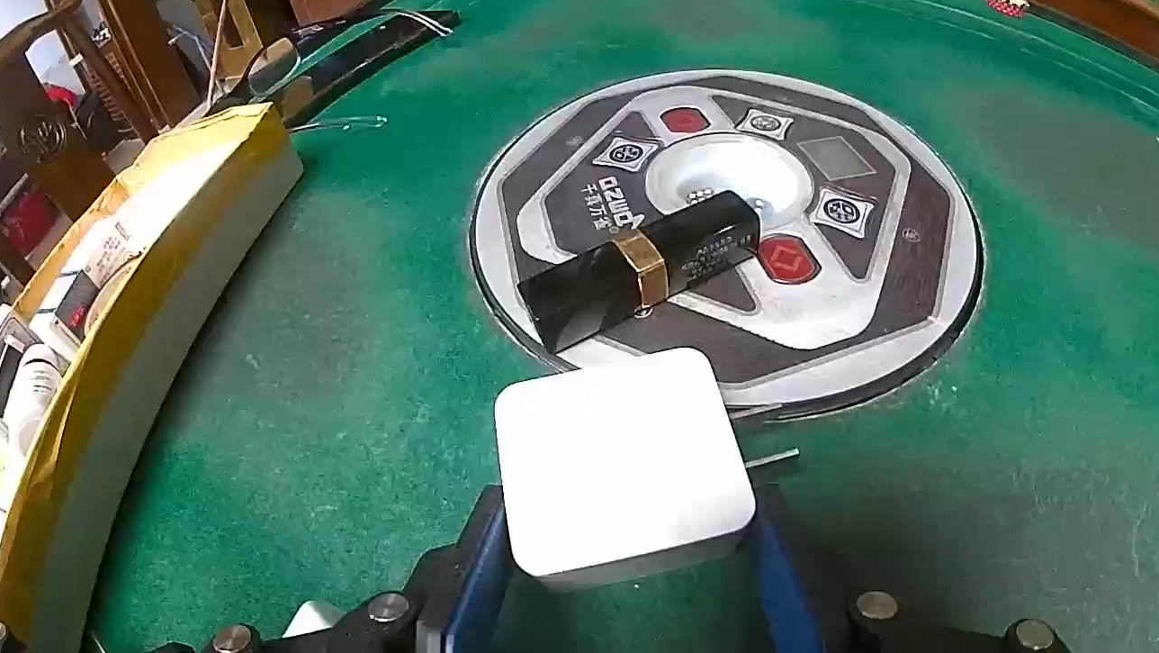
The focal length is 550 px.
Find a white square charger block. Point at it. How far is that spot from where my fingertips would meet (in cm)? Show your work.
Where the fingertips would meet: pixel (636, 506), depth ≈ 12.9 cm
White square charger block: pixel (622, 468), depth ≈ 10.9 cm
Ahead = object depth − fingertip depth = 10.9 − 12.9 = -2.0 cm
Right of the fingertips ≈ -0.3 cm
Down from the fingertips ≈ -1.4 cm
Straight-line distance = √(ahead² + right² + down²) = √((-2.0)² + (-0.3)² + (-1.4)²) = 2.5 cm
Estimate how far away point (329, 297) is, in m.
0.181
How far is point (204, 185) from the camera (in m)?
0.165
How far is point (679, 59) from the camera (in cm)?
26.1
